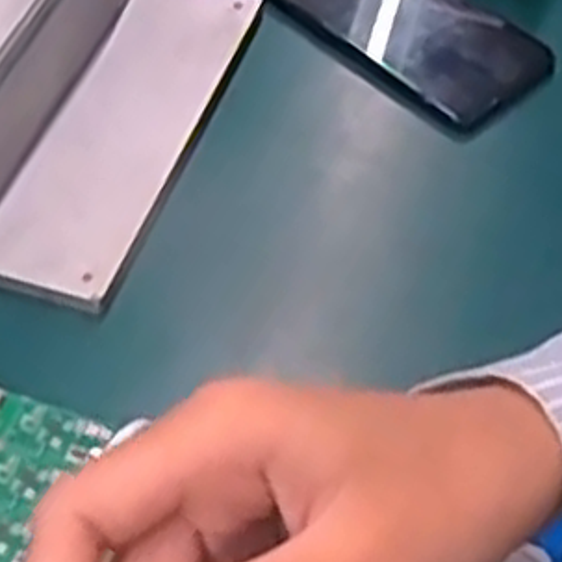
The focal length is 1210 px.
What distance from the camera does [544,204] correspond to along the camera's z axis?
0.532 m

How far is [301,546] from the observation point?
0.799 ft

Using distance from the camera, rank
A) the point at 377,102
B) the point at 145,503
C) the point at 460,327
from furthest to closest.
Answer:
1. the point at 377,102
2. the point at 460,327
3. the point at 145,503

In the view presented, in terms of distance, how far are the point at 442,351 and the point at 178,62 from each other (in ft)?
0.610

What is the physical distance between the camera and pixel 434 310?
19.95 inches

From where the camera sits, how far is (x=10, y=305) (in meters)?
0.504

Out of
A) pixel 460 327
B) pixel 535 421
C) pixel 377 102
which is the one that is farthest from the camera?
pixel 377 102

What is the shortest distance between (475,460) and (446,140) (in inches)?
12.12

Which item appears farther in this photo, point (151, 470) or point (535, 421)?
point (535, 421)

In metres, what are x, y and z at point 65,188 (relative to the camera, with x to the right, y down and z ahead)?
(-0.094, -0.040, 0.522)

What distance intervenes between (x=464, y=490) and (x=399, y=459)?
1.5 cm

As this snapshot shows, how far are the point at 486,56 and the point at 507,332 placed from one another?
14.4 cm

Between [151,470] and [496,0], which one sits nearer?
[151,470]

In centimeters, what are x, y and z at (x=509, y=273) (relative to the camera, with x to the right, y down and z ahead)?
(9.7, -0.3, 51.6)

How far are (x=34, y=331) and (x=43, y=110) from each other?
106 mm

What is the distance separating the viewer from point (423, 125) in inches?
21.78

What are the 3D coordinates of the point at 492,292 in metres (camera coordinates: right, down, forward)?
(0.089, 0.004, 0.511)

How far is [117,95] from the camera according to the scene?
1.810ft

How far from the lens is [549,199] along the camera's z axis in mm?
534

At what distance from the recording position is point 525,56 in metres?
0.567

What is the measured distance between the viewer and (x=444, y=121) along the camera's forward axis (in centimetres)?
55.2

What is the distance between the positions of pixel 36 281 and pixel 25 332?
0.025m

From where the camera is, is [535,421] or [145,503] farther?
[535,421]
